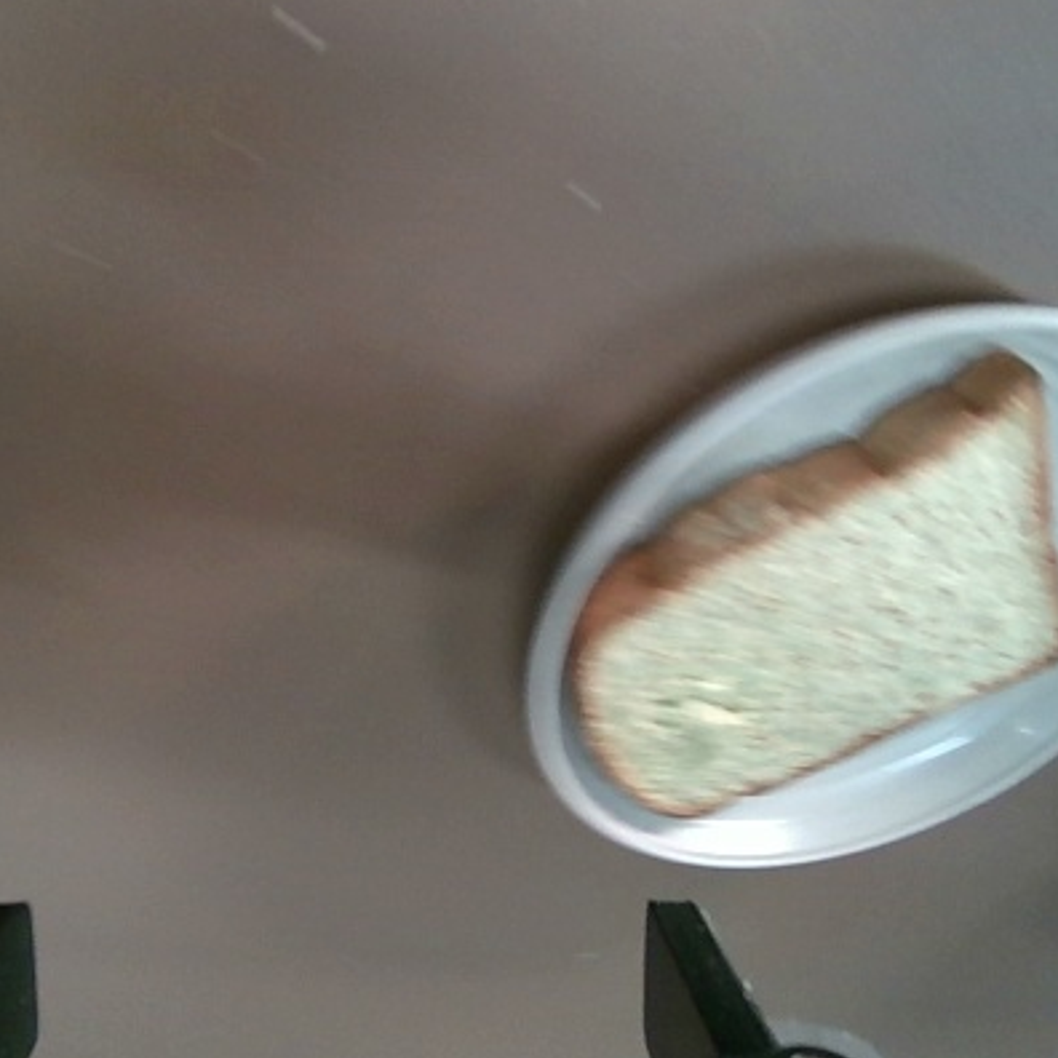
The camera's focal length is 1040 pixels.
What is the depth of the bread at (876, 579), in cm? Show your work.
True span ≈ 14.8 cm
Endpoints: (582, 727), (1048, 494)
Span in pixels = √((1048 - 582)² + (727 - 494)²) = 521 px
Distance = focal length · true span / span in pixels = 1040 · 14.8 / 521 = 29.5 cm
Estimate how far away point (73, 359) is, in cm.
23.6
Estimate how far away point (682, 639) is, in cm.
29.8
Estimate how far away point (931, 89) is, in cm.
23.4
